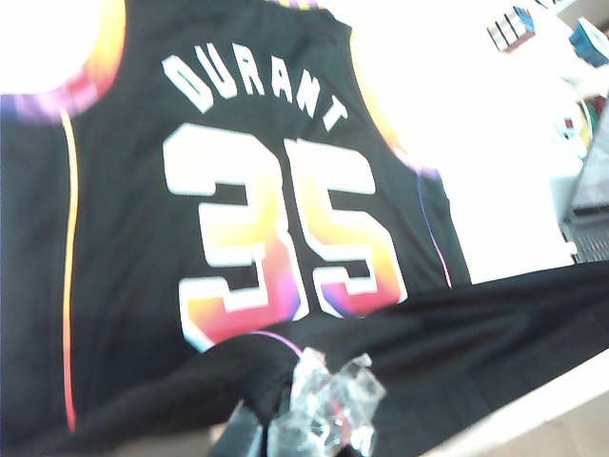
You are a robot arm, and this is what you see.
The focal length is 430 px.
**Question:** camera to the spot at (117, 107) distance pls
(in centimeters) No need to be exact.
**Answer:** About 32 cm

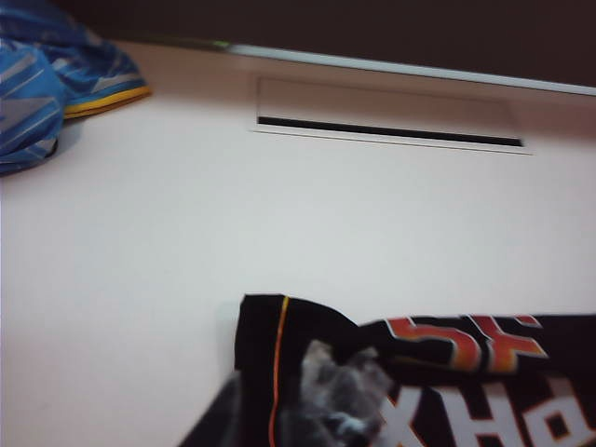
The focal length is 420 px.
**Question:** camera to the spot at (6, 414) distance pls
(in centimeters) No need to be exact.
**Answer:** About 31 cm

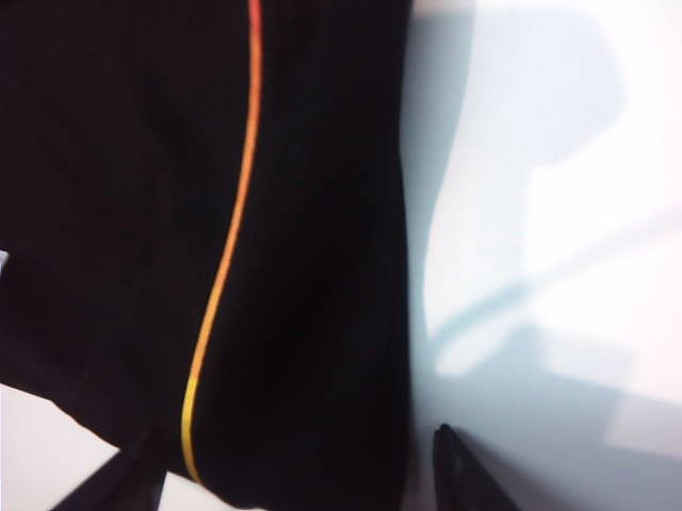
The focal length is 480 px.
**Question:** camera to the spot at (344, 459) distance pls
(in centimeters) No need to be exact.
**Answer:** About 12 cm

